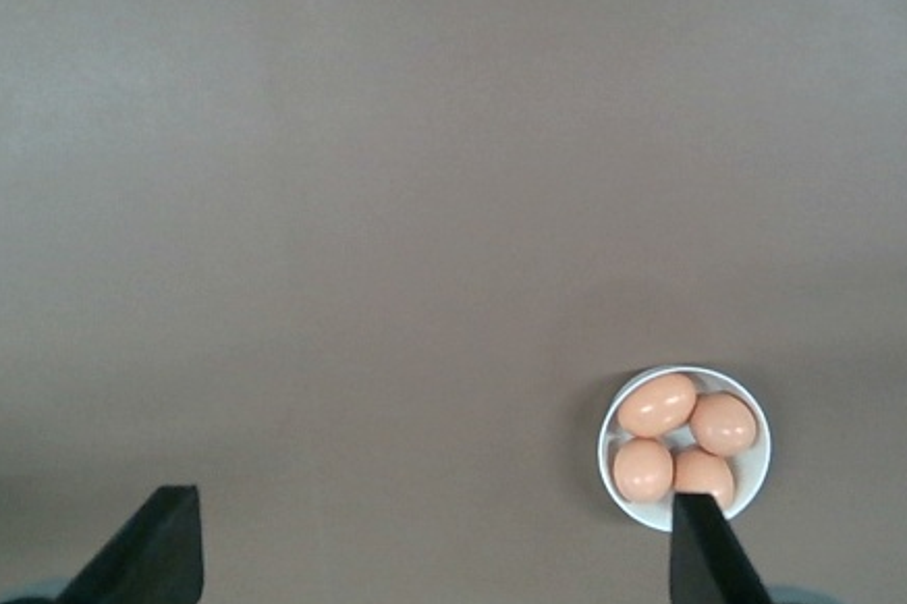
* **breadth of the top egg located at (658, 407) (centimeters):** 3.7
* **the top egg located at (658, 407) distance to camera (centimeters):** 55.2
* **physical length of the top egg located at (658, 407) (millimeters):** 56
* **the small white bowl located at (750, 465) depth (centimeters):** 55.5
